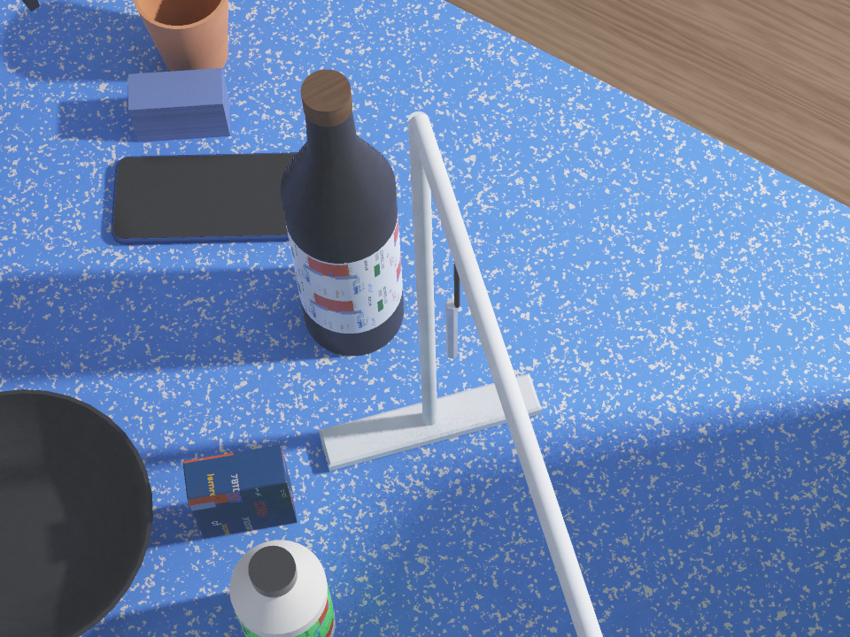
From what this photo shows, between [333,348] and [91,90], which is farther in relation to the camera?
[91,90]

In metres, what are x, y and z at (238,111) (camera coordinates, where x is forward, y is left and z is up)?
(1.359, 0.149, 0.167)

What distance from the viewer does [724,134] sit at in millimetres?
2281

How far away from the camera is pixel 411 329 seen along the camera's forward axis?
1.272 metres

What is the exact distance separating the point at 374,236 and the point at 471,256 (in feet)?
0.962

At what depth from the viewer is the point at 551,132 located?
52.95 inches

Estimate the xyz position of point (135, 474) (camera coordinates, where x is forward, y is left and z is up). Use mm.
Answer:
(1185, 202, -109)

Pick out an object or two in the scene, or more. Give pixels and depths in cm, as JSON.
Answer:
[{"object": "box", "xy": [240, 491], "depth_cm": 113.2}, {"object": "block", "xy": [179, 104], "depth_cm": 130.6}]

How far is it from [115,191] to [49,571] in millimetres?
306

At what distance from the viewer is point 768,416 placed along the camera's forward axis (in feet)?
4.059

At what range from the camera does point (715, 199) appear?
1316 millimetres

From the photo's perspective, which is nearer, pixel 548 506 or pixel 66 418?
pixel 548 506

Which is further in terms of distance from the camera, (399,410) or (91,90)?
(91,90)

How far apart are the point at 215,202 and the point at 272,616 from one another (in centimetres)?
37.2

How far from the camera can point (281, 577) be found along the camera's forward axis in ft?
3.473

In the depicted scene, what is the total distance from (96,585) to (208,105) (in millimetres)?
378

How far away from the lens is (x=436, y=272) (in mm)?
1293

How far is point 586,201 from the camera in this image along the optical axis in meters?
1.317
